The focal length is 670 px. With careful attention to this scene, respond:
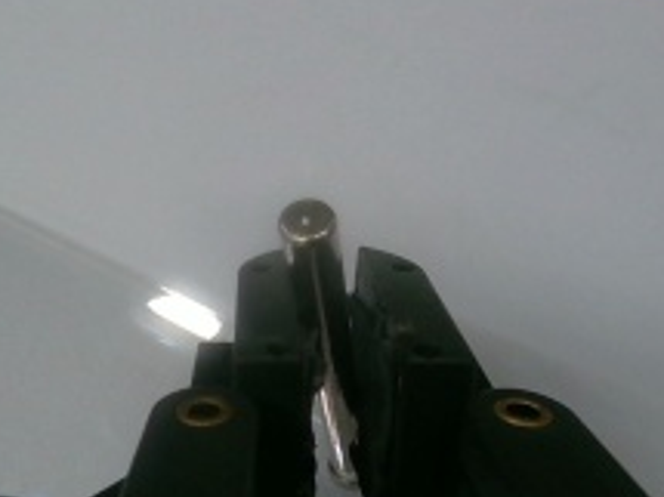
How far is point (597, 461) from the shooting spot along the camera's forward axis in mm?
66

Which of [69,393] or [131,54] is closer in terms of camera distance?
[69,393]

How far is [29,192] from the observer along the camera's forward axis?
0.18 m

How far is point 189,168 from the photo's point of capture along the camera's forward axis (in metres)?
0.18

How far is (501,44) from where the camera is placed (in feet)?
0.64

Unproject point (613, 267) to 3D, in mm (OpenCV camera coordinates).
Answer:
(57, 4, 145)

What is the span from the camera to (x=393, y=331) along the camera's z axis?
80 millimetres

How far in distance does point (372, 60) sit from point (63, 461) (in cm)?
13.6

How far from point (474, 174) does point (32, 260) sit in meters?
0.11

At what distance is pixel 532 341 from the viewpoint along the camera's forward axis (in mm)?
136

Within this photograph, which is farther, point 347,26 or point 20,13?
point 20,13

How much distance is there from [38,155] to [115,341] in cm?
7.6

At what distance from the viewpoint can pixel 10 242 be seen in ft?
0.56

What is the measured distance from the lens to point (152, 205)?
0.17 meters

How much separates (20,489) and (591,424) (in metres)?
0.11

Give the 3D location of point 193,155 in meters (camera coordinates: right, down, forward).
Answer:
(-0.038, -0.025, 0.183)

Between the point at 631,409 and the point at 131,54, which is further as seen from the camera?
the point at 131,54

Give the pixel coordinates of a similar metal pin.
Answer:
(310,251)
